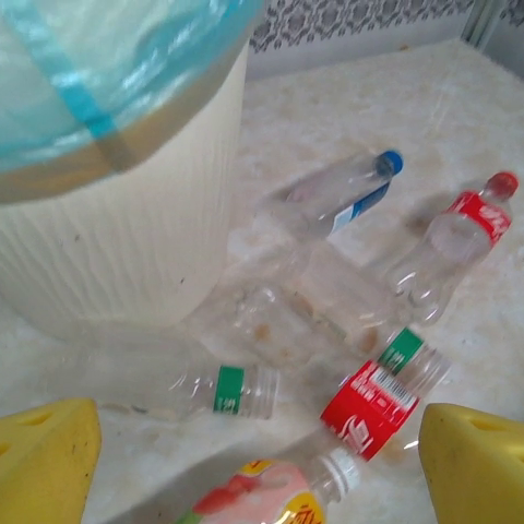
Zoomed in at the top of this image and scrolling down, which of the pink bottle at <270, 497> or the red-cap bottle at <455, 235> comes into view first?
the red-cap bottle
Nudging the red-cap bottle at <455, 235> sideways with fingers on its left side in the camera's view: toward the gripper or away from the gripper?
away from the gripper
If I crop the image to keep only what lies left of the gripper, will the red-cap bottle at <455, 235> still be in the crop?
no
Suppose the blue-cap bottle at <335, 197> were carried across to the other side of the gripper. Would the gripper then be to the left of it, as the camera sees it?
no
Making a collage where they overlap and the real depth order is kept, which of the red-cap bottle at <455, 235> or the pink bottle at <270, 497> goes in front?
the pink bottle
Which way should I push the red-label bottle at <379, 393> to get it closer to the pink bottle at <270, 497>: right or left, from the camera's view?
left
